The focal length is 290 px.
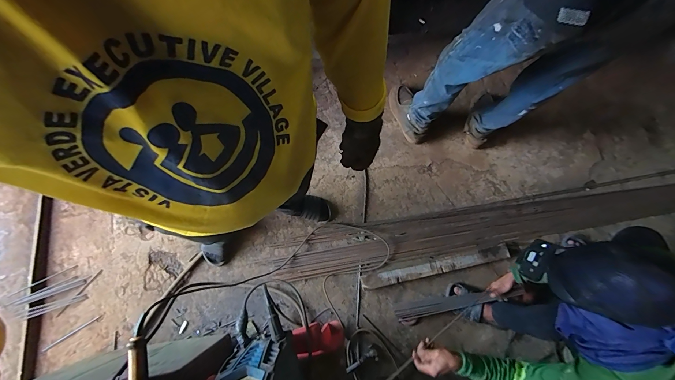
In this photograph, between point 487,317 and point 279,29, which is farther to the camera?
point 487,317

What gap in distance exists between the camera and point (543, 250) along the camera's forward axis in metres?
0.72

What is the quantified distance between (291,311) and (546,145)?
137.4cm

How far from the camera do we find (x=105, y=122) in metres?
0.18

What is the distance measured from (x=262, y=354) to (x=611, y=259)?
0.81 m

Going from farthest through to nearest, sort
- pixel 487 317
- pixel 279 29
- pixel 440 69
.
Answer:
pixel 487 317, pixel 440 69, pixel 279 29

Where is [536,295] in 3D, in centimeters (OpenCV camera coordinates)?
(77.8, 41.1, 114.2)

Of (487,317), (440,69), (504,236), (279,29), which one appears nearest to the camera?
(279,29)

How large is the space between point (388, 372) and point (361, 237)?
1.688 feet

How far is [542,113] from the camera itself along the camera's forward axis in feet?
4.54

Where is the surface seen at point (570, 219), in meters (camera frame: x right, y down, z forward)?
(1.024, 0.131, 1.284)

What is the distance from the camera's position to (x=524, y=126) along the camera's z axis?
1.39 m

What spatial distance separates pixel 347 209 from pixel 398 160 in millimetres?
332

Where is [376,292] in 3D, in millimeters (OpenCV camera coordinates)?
(159, 424, 1208)

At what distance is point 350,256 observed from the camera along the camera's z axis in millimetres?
1240

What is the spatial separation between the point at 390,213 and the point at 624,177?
1.11 metres

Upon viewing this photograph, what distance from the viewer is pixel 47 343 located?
1.09 meters

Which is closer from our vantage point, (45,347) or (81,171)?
(81,171)

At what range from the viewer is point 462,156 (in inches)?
53.96

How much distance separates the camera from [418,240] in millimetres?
1260

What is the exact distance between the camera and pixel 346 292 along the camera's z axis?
1.20 m

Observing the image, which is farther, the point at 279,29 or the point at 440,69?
the point at 440,69

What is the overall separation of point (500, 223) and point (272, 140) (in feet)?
4.21
